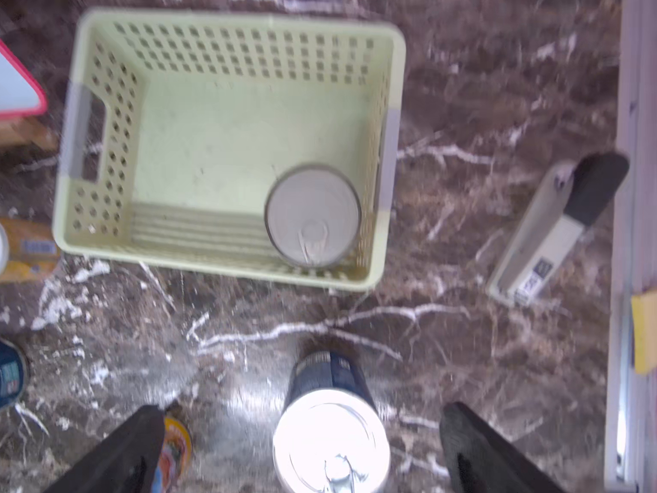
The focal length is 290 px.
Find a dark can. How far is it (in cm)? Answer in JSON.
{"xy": [331, 446], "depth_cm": 21.5}
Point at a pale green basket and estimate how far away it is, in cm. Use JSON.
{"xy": [234, 97], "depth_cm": 33.8}
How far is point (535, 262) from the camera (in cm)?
27.0
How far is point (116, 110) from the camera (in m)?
0.310
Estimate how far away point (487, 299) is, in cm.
31.2
